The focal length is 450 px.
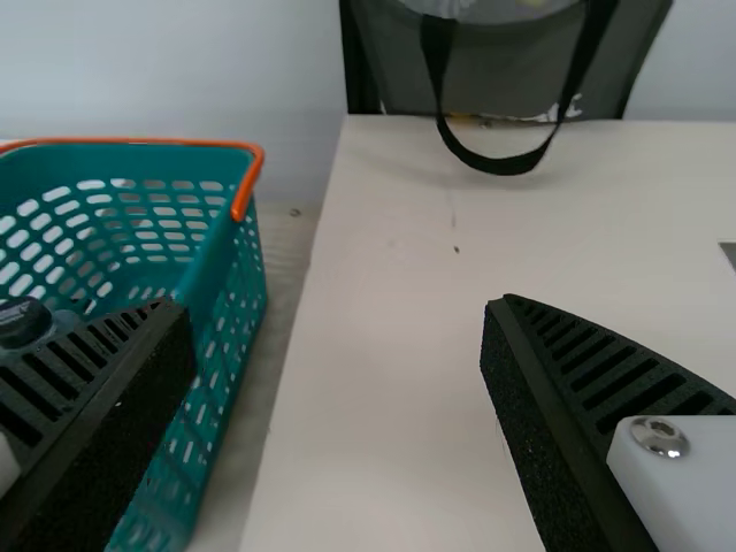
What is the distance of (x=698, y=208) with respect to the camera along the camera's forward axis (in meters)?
0.421

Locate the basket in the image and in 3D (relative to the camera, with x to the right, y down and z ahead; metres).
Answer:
(220, 289), at (-0.123, 0.017, 0.371)

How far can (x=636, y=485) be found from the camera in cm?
6.2

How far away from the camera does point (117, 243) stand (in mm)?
543

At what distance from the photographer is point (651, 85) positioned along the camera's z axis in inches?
26.82

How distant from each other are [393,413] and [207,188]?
12.64 inches

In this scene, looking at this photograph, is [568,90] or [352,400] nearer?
[352,400]

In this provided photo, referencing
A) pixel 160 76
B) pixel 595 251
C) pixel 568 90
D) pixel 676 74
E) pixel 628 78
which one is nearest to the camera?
pixel 568 90

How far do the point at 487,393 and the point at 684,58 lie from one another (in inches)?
25.34

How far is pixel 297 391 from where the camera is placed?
1.042ft

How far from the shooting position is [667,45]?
0.637 metres

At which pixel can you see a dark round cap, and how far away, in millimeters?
(23, 323), 335 millimeters

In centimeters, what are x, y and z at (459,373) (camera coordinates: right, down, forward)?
(6.5, 7.5, 32.1)

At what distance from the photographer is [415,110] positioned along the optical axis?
537 millimetres

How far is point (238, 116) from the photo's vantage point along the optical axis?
2.532 feet

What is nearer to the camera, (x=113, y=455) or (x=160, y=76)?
(x=113, y=455)

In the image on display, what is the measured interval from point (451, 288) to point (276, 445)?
18.1 cm

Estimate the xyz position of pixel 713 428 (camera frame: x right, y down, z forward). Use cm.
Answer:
(5.1, 2.3, 6.5)

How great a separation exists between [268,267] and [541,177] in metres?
0.346
